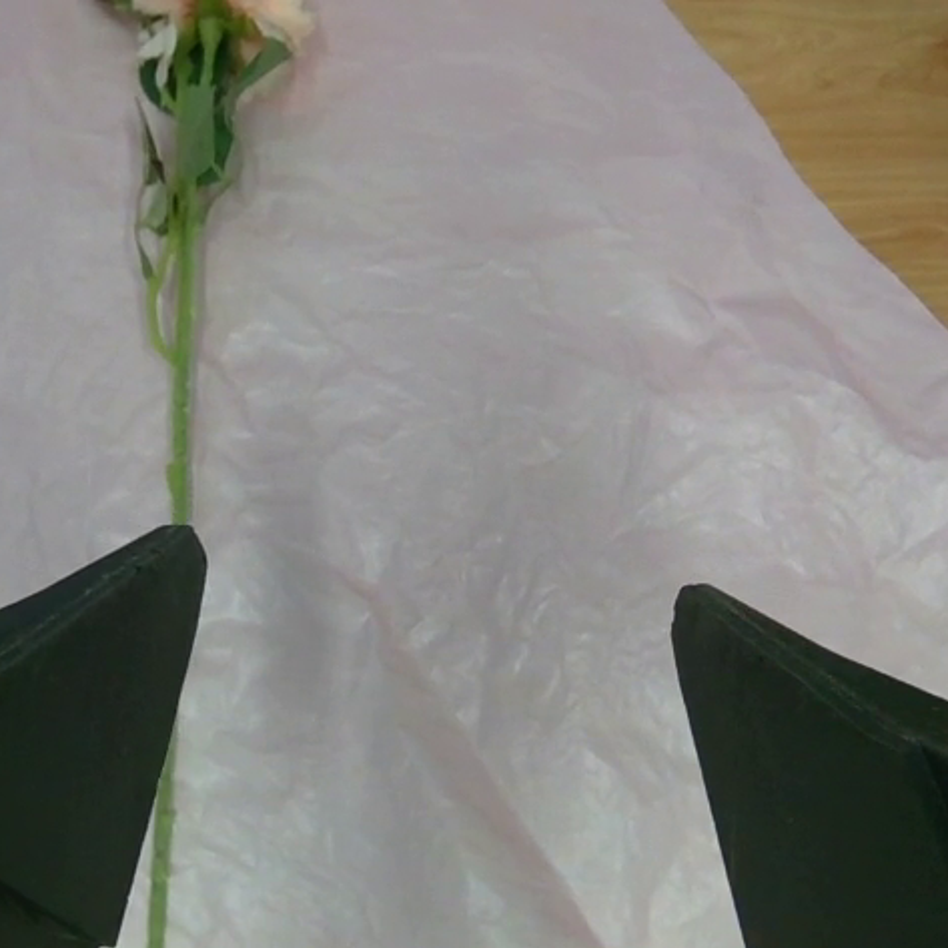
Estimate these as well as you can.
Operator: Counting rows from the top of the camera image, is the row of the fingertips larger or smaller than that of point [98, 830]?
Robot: The row number is smaller for the fingertips.
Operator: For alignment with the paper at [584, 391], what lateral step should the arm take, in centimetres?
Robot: It comes to 6.2cm right.
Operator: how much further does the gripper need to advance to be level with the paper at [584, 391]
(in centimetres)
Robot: 17.8cm.
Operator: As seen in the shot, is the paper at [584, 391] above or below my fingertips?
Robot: The paper at [584, 391] appears above the fingertips in the shot.
